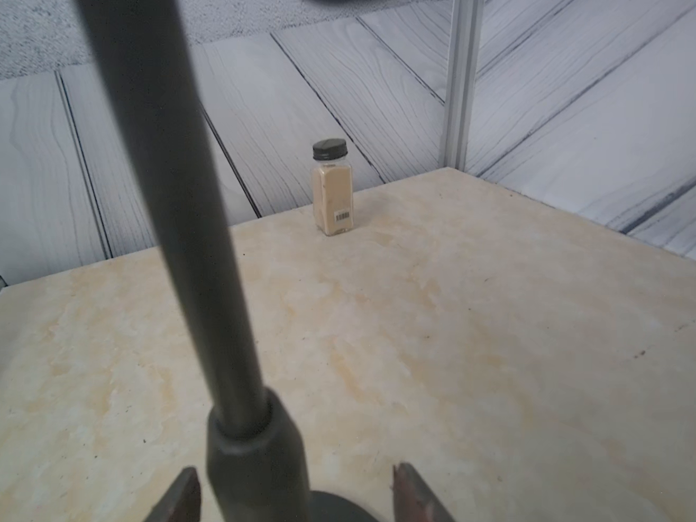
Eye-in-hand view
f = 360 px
Operator: What planar nudge makes the fingers point straight at the pole at (181, 205), in cm?
Robot: left 1.6 / up 7.3
Operator: Is the spice bottle at (331, 190) positioned less than 81 cm from the arm's fingertips? Answer yes or no.
Robot: Yes
Operator: Tell me how far into the scene the pole at (181, 205) sits, measured from the camera. (Unit: cm) Number only.
Robot: 4.8
